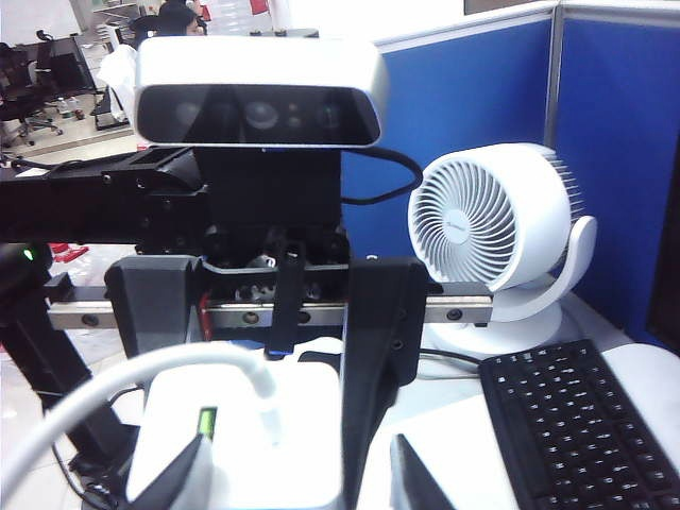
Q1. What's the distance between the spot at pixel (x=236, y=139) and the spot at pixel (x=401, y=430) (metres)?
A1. 0.520 meters

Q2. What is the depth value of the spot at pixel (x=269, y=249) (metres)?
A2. 0.189 meters

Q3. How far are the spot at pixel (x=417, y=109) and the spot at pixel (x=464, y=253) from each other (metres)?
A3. 0.226 meters

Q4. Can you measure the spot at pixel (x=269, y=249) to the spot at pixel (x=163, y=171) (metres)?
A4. 0.125 meters

